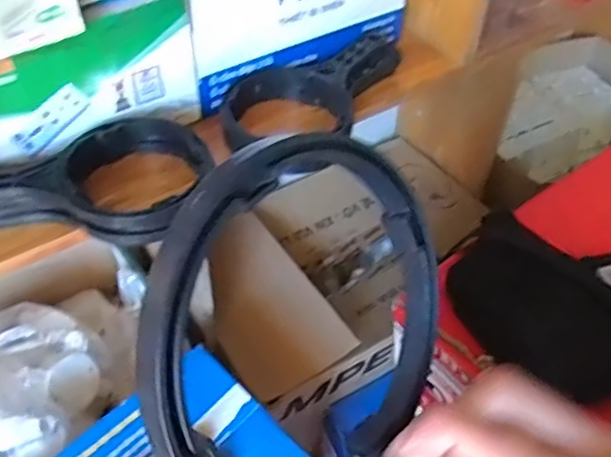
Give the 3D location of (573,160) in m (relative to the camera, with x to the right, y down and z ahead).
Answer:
(0.530, -0.135, 1.219)

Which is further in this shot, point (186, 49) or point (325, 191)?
point (325, 191)

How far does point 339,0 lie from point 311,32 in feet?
0.148

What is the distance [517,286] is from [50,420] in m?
0.488

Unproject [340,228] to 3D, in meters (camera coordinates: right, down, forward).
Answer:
(0.056, 0.001, 0.988)

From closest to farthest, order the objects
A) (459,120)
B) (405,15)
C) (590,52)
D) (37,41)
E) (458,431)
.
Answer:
(458,431)
(37,41)
(405,15)
(459,120)
(590,52)

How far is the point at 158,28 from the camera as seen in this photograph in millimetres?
571

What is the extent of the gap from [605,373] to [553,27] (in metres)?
0.933

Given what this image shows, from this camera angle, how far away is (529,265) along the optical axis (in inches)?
23.56

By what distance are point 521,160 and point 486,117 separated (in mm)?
177

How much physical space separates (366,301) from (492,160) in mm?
297

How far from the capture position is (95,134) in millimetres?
569

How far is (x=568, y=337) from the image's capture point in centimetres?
57.4

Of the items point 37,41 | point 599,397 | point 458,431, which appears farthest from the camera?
point 599,397

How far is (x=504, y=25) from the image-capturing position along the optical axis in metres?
0.910

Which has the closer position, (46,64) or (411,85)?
(46,64)

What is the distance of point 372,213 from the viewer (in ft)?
3.337

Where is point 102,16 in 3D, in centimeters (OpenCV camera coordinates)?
(-17.5, -18.3, 53.3)

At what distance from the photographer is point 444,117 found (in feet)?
3.210

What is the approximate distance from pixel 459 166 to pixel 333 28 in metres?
0.388

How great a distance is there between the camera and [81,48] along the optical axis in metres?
0.533

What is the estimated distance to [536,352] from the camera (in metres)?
0.590

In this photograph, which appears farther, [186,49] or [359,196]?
[359,196]
